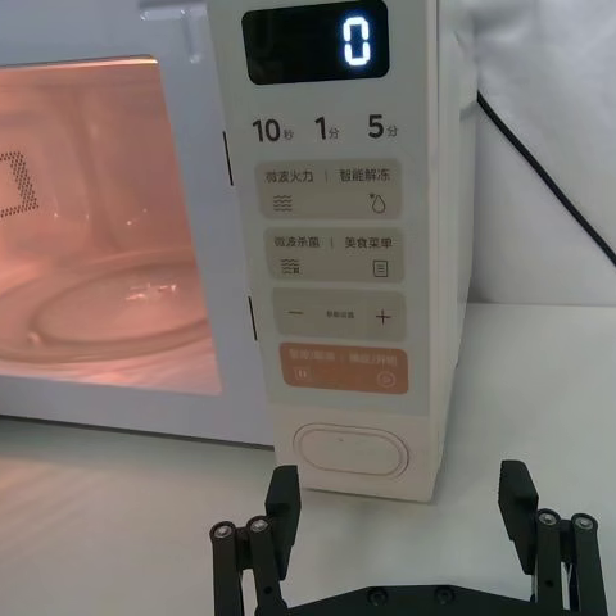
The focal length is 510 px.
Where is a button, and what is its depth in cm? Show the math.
Position in the image: (352, 452)
Opposite edges: (295, 445), (407, 455)
Apparent span = sqrt((407 - 295)^2 + (455 - 445)^2) = 112 px
Physical span ≈ 5.7 cm
Distance = focal length * physical span / apparent span = 510 * 5.7 / 112 = 26.0 cm
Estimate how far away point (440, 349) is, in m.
0.230
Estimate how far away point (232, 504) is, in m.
0.275
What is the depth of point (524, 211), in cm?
47.8
